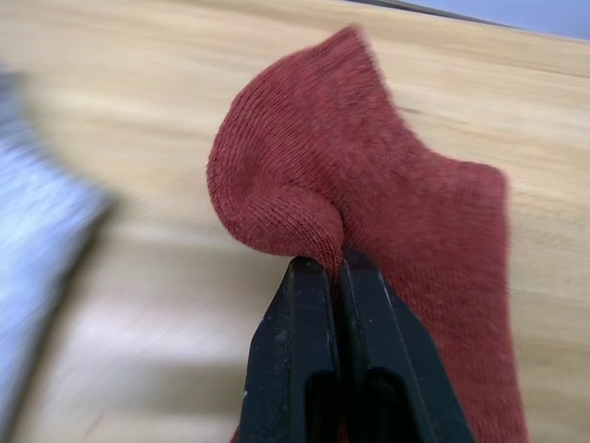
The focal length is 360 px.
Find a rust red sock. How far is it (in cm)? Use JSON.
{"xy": [318, 170], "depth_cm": 10.2}
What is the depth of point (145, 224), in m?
0.13
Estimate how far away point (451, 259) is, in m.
0.10
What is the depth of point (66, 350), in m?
0.11
